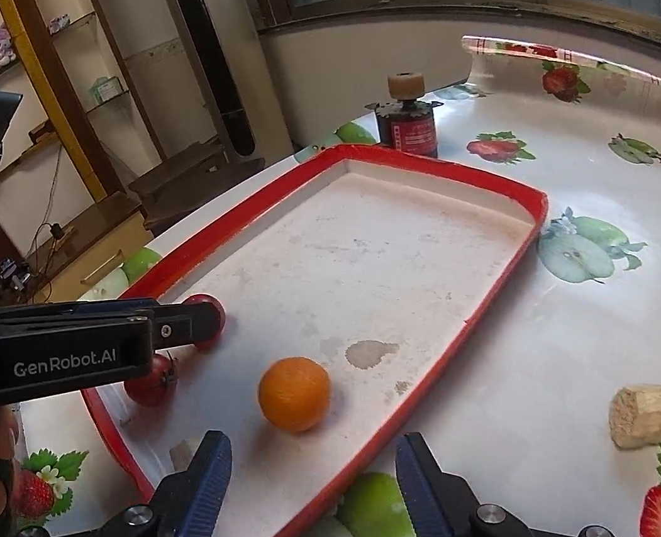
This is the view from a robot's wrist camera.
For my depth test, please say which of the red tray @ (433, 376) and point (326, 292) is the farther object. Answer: Point (326, 292) is the more distant one.
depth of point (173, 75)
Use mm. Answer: It's about 1811 mm away.
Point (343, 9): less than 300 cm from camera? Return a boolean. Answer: true
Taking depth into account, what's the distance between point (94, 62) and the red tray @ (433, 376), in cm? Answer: It comes to 213.7 cm.
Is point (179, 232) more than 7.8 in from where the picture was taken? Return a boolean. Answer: true
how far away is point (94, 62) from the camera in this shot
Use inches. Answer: Approximately 59.0 in.
